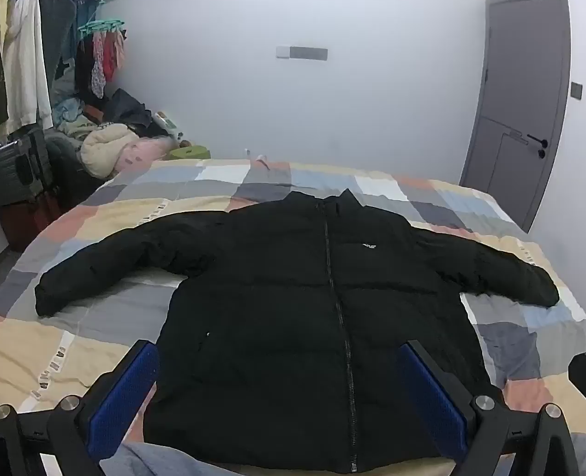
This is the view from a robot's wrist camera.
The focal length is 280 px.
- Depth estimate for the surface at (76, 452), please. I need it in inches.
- Roughly 1.5 inches from the viewpoint.
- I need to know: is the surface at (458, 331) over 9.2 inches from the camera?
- Yep.
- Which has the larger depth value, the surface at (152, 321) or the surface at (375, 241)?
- The farther one is the surface at (375, 241).
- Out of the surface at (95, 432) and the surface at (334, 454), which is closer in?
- The surface at (95, 432), it seems.
